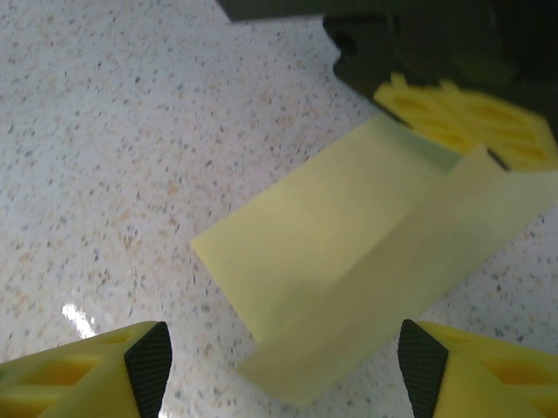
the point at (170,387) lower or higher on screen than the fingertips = Lower
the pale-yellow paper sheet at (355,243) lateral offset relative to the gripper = Right 3.7 cm
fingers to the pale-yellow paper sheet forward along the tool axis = 8.2 cm
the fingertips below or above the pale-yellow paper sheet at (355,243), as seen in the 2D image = Below
